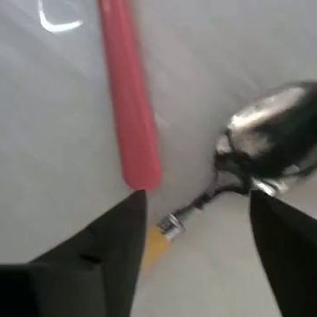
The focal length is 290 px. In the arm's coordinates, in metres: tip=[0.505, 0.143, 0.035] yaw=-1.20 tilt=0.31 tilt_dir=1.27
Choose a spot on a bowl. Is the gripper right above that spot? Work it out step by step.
Bowl: at (290, 136)
Where the gripper would land: (217, 183)
Offset right in the picture ≈ 0.031 m
Offset up in the picture ≈ 0.027 m
Picture right, in the arm's axes = (cos(yaw), sin(yaw)) = (cos(-1.20), sin(-1.20)) = (0.362, -0.932)
Picture up, in the arm's axes = (-sin(yaw), cos(yaw)) = (0.932, 0.362)
Move = offset right · picture right + offset up · picture up = 0.031 · (0.362, -0.932) + 0.027 · (0.932, 0.362) = (0.036, -0.019) m
New position = tip + move = (0.505, 0.143) + (0.036, -0.019) = (0.541, 0.124) m
Distance to move = √(0.036² + (-0.019)²) = 0.041 m
Lined up (within 0.02 m)? 0.041 ≥ 0.02, so no
